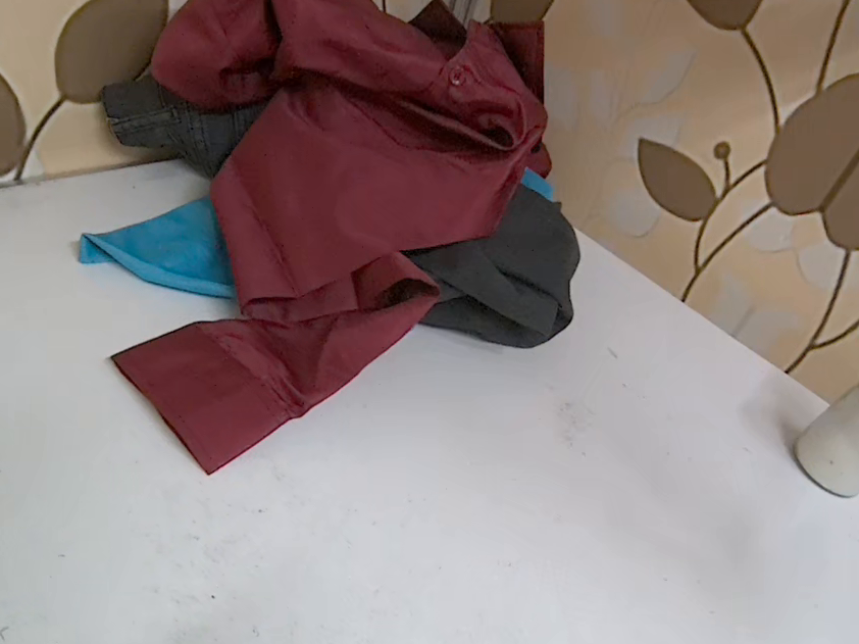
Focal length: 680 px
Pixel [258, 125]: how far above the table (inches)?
It's 2.8 inches up.

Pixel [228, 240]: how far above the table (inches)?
Its height is 0.9 inches.

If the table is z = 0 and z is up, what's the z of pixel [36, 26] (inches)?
Its height is 3.7 inches.

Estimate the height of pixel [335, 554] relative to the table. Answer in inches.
Its height is 0.0 inches.

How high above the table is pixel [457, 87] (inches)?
Its height is 5.5 inches.

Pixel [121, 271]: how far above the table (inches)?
Its height is 0.0 inches.

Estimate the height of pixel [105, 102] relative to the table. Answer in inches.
It's 1.8 inches up.

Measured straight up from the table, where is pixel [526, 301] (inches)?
Its height is 2.0 inches.

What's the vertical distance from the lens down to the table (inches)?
The camera is at 12.1 inches.

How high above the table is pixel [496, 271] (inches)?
It's 2.3 inches up.

